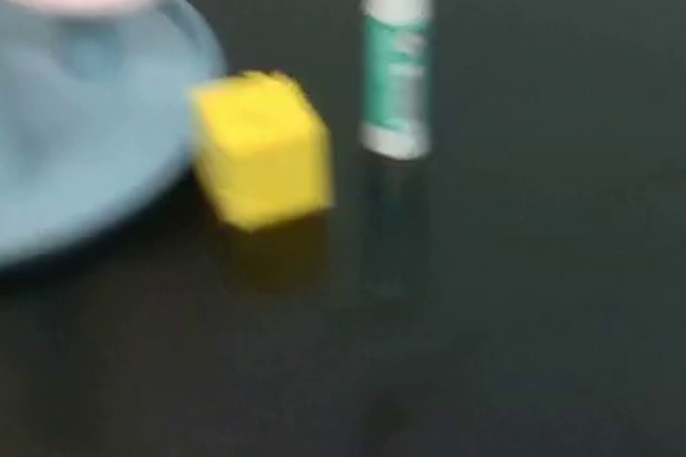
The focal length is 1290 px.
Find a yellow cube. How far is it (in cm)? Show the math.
Location: (261, 150)
Endpoints: (256, 70), (268, 228)
Apparent span = √((268 - 256)² + (228 - 70)²) = 158 px
Real span ≈ 4.8 cm
Depth = focal length × real span / apparent span = 1290 × 4.8 / 158 = 39.2 cm
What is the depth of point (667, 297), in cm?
38.1
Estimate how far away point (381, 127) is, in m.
0.411
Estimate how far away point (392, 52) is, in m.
0.395
